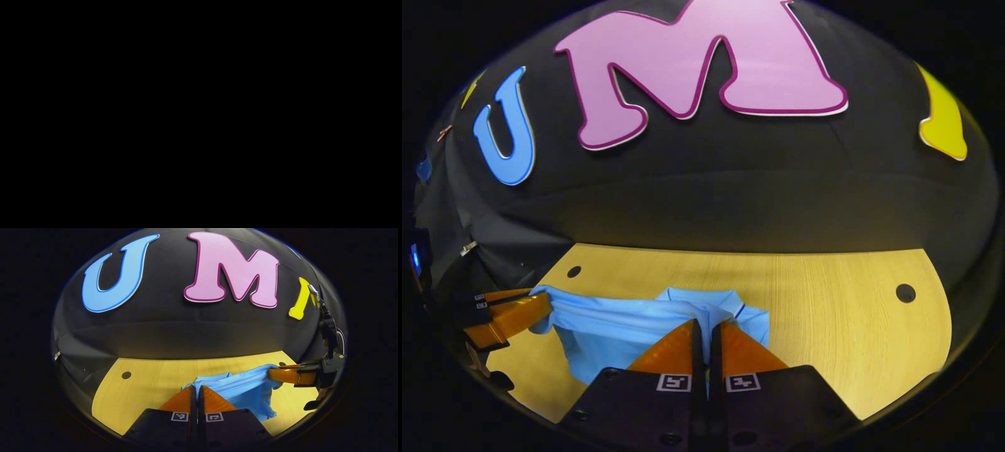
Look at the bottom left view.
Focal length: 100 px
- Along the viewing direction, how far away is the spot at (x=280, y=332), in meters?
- 0.379 m
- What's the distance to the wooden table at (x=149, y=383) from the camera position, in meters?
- 0.327 m
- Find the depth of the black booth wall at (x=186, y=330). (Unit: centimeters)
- 32.5 cm
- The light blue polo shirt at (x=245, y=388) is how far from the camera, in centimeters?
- 15.4 cm
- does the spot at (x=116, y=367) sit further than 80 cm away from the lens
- No
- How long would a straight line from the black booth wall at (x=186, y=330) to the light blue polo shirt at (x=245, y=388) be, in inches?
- 10.1 in
